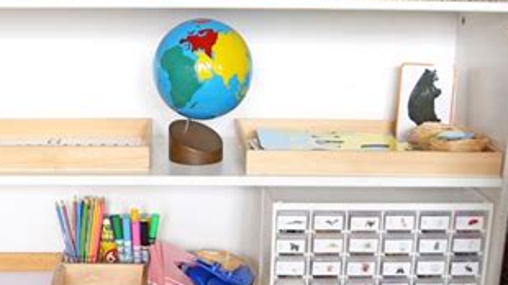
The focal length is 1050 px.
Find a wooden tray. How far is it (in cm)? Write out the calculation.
Location: (358, 156)
Opposite edges: (240, 140), (498, 166)
Apparent span = √((498 − 240)² + (166 − 140)²) = 259 px
True span ≈ 43.2 cm
Distance = focal length × true span / apparent span = 1050 × 43.2 / 259 = 175.1 cm
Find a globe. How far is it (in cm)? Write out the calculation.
Location: (202, 69)
Opposite edges: (202, 118), (204, 18)
Apparent span = √((204 − 202)² + (118 − 18)²) = 100 px
True span ≈ 16.3 cm
Distance = focal length × true span / apparent span = 1050 × 16.3 / 100 = 171.2 cm
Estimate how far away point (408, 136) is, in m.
1.888
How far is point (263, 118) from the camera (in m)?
1.951
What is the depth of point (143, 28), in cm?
193.3
